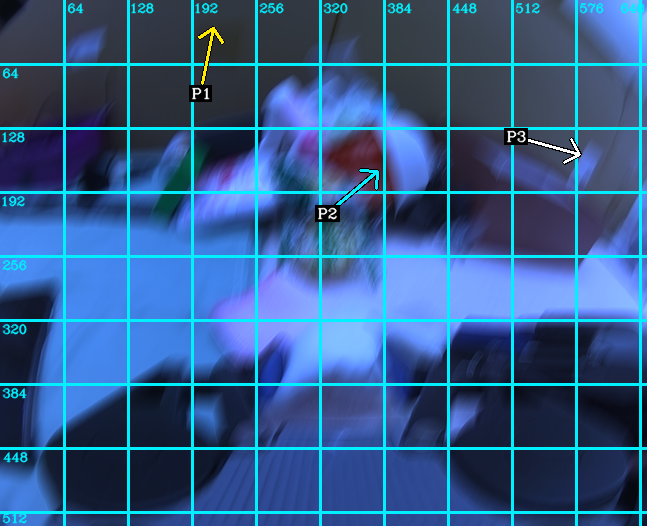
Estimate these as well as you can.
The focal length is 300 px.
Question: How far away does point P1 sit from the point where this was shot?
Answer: around 29.4 cm

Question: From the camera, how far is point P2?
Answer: around 28.8 cm

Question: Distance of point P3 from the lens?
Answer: around 47.2 cm

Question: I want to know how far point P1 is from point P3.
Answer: around 74.8 cm

